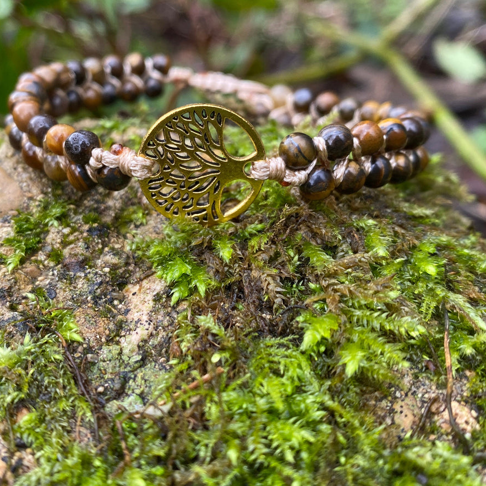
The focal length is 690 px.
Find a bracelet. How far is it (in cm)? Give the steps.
Pixel: (196, 138)
Endpoints: (5, 119), (428, 157)
Size in pixels = √((428 - 5)² + (157 - 119)²) = 425 px
Actual size ≈ 7.7 cm
Depth = focal length × actual size / size in pixels = 690 × 7.7 / 425 = 12.5 cm
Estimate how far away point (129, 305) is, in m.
0.11
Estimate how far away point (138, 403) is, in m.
0.10
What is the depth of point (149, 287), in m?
0.12
